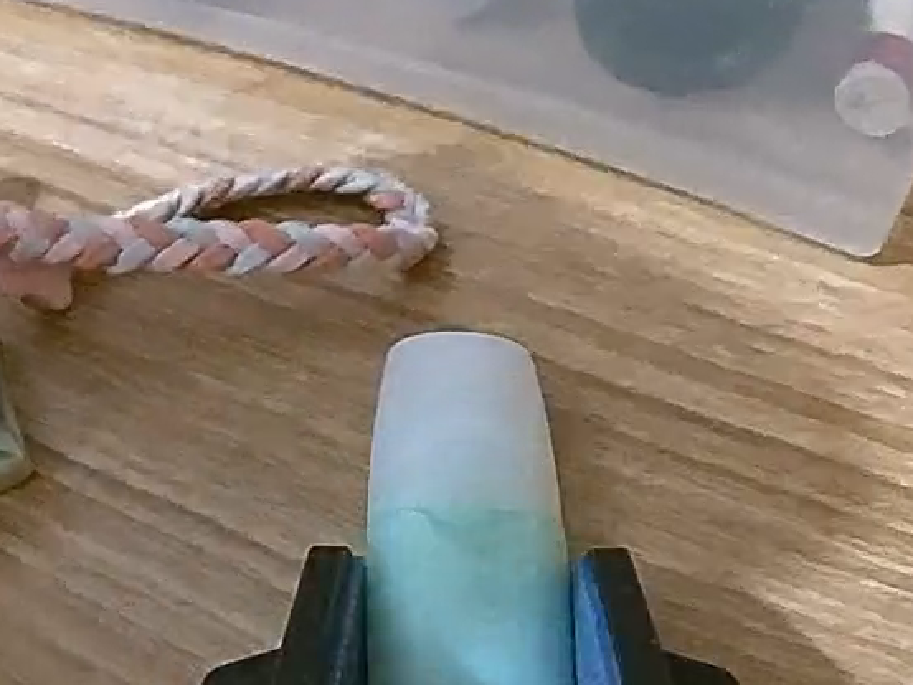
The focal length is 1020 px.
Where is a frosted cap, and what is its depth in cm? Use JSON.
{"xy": [461, 416], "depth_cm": 12.9}
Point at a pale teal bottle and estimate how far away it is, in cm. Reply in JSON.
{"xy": [471, 624], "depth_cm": 11.2}
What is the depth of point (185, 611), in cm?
13.4
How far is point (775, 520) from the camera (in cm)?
13.9
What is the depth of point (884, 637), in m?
0.126
